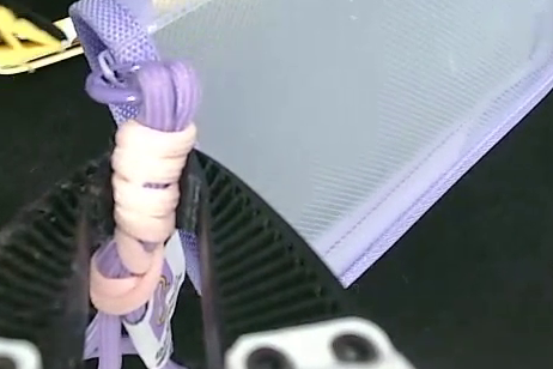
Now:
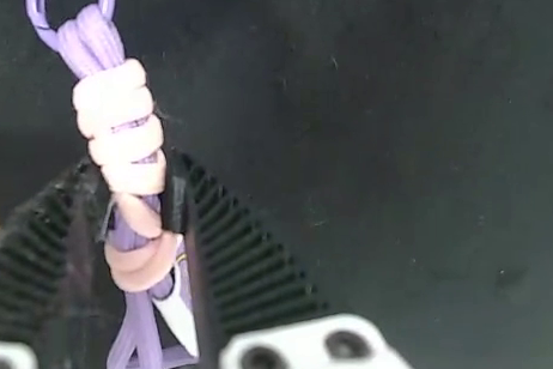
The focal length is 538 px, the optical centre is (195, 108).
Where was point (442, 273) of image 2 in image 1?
out of view
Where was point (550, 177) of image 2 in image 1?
out of view
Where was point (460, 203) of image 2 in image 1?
out of view
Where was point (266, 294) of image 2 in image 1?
on the gripper
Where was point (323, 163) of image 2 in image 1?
hidden
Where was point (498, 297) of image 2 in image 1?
out of view
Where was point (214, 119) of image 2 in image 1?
hidden
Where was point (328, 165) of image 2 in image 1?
out of view
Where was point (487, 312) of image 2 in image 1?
out of view
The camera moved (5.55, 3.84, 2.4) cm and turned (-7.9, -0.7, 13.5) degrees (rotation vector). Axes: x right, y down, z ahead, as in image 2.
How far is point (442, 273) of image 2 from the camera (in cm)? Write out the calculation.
Match in image 1: out of view, so can't triangulate
Estimated depth ~ 28.9 cm
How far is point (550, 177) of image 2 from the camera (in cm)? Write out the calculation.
Match in image 1: out of view, so can't triangulate
Estimated depth ~ 28.7 cm
